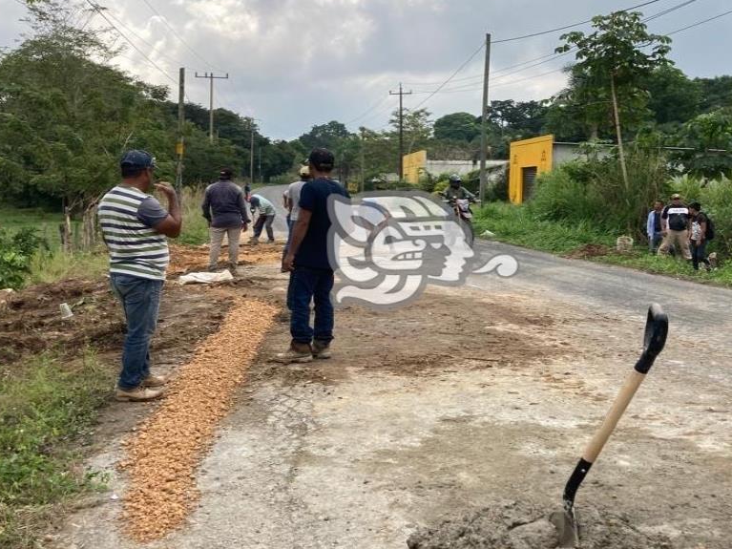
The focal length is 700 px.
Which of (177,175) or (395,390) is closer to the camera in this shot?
(395,390)

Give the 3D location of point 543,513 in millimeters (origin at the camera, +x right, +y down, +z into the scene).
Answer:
(771, 1035, 3017)

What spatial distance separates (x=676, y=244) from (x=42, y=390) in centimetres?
1295

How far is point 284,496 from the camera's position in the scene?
3.44 metres

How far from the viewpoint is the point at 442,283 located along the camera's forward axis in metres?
10.7

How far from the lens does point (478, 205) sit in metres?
26.5

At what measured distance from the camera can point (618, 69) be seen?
56.3 feet

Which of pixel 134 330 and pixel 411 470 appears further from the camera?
pixel 134 330

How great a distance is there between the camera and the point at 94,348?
6.36 m

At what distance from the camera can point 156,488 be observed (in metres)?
3.53

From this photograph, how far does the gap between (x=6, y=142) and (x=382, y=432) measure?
1223 inches

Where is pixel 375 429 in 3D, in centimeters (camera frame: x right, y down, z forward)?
(6, 95, 436)

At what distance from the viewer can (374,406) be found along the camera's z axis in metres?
4.82

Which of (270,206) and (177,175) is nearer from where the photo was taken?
(270,206)

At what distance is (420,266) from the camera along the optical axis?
39.8 ft

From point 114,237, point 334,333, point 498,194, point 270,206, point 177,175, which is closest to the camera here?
point 114,237

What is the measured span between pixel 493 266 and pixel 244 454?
10117mm

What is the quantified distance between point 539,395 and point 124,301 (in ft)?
9.67

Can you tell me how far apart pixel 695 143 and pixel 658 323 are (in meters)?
16.7

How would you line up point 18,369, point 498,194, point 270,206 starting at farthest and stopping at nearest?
1. point 498,194
2. point 270,206
3. point 18,369

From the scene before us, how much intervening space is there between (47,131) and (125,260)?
48.1 feet

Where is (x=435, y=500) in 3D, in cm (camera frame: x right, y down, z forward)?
(33, 107, 333)

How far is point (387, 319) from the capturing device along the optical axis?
25.7 ft
